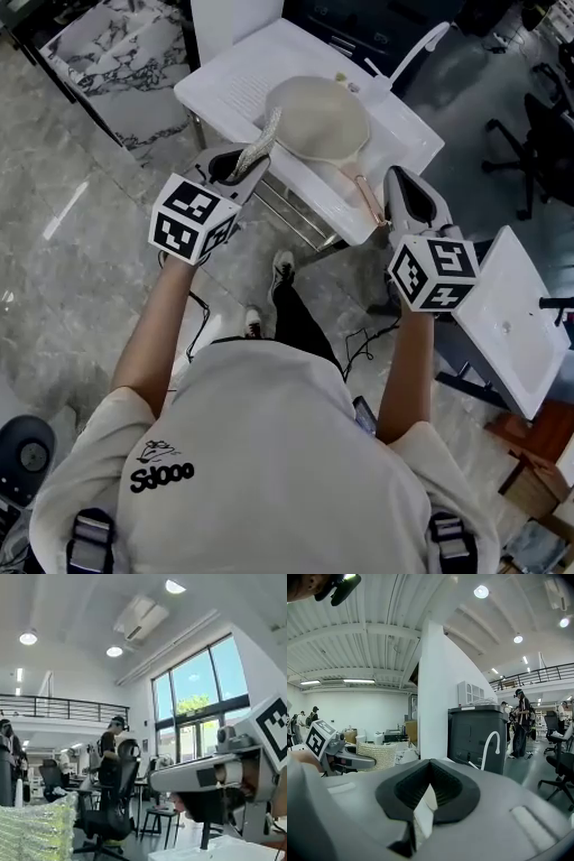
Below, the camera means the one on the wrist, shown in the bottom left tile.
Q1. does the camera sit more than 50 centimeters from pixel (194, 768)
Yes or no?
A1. No

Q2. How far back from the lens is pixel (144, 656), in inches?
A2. 259.4 inches

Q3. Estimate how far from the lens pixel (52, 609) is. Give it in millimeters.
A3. 4879 millimeters

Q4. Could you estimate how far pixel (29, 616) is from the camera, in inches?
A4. 190.2 inches

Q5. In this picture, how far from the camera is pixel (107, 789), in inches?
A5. 57.7 inches

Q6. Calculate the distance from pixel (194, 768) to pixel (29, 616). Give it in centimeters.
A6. 634.7 centimeters

